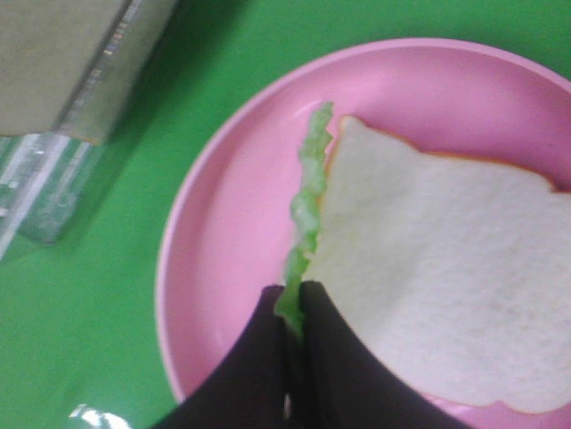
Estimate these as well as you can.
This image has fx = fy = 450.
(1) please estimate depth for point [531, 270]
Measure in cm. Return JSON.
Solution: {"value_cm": 18.4}
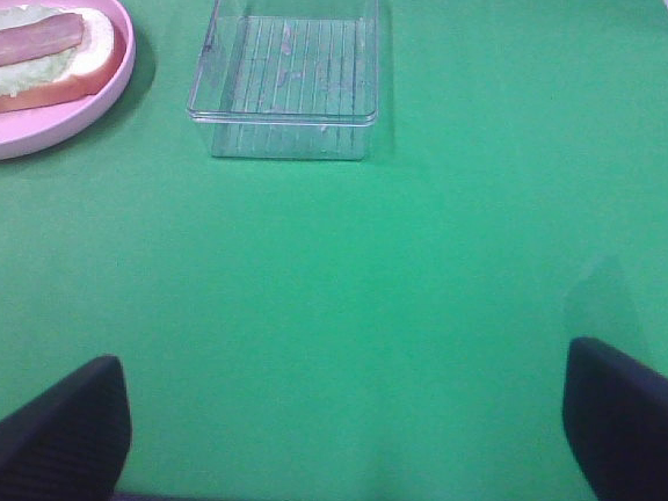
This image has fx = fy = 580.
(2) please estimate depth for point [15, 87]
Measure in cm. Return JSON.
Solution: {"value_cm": 44.0}
